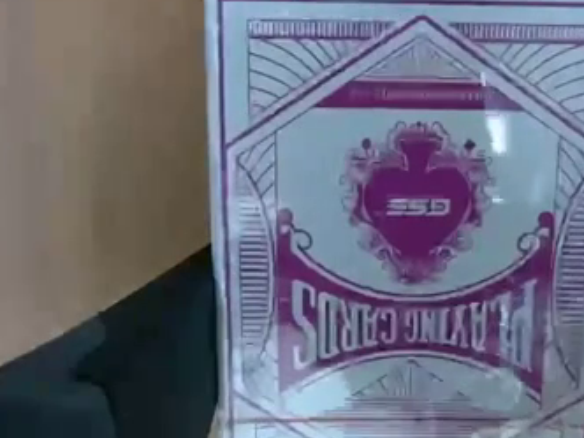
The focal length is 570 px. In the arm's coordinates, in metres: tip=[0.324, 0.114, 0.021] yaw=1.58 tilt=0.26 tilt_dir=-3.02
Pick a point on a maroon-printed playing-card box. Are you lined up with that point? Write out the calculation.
Maroon-printed playing-card box: pixel (419, 220)
Spot straight below the gripper: (428, 276)
Gap right in the image ≈ -0.003 m
Gap up in the image ≈ 0.015 m
Image right, in the arm's axes = (cos(yaw), sin(yaw)) = (cos(1.58), sin(1.58)) = (-0.009, 1.000)
Image up, in the arm's axes = (-sin(yaw), cos(yaw)) = (-1.000, -0.009)
Move = gap right · image right + gap up · image up = -0.003 · (-0.009, 1.000) + 0.015 · (-1.000, -0.009) = (-0.015, -0.003) m
Goal = tip + move = (0.324, 0.114) + (-0.015, -0.003) = (0.309, 0.111) m
Length of the move = √((-0.015)² + (-0.003)²) = 0.015 m
Lined up (within 0.02 m)? 0.015 < 0.02, so yes
